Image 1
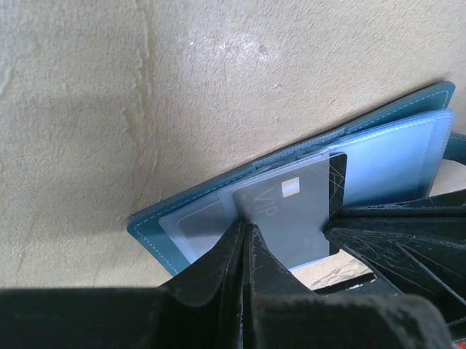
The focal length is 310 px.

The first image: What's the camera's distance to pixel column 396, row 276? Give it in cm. 15.9 centimetres.
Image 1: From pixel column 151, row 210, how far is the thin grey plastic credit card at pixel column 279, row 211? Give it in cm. 5.9 centimetres.
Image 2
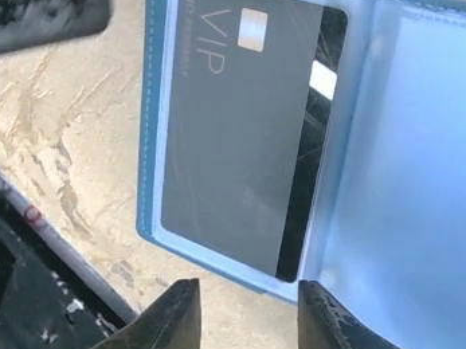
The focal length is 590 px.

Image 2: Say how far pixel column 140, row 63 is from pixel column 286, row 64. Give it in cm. 6.3 centimetres.
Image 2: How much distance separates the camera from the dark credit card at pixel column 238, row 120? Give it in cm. 18.0 centimetres.
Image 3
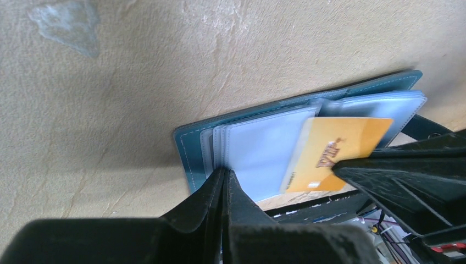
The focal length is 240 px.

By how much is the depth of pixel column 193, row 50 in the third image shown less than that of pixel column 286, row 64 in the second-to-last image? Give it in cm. 7.8 centimetres.
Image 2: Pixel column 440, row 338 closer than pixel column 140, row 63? Yes.
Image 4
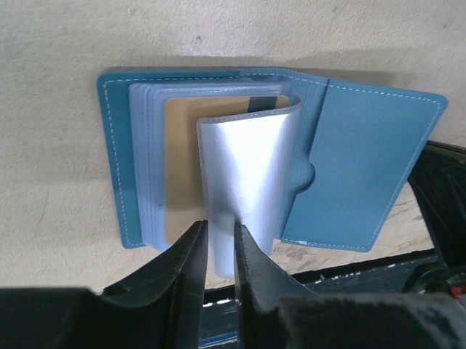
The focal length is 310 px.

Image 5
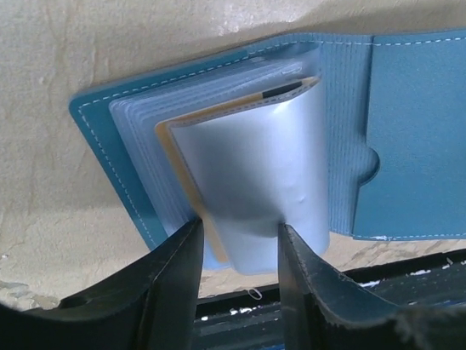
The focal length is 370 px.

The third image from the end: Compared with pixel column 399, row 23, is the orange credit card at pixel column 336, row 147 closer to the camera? No.
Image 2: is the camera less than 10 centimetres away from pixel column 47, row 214 No.
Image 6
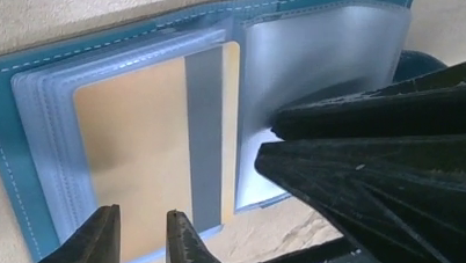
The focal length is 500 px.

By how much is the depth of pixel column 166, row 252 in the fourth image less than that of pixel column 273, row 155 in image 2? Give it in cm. 7.4 centimetres.
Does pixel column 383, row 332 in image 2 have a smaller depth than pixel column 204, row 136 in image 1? No.
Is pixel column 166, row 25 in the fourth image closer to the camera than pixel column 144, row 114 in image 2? Yes.
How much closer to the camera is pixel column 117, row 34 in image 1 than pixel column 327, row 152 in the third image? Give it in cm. 7.3 centimetres.
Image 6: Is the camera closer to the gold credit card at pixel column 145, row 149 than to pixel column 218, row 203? Yes.
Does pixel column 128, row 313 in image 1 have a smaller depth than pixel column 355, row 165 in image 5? Yes.
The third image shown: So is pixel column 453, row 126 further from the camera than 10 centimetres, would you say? Yes.
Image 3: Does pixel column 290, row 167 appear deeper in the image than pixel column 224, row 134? Yes.
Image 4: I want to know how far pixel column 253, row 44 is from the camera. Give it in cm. 13.3 centimetres.
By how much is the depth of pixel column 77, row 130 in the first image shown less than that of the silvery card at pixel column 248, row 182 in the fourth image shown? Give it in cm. 4.2 centimetres.
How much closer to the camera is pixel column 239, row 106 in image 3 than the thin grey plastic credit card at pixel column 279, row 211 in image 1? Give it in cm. 3.1 centimetres.
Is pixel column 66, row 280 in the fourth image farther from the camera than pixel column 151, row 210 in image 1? Yes.
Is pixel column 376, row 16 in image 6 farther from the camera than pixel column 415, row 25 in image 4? Yes.
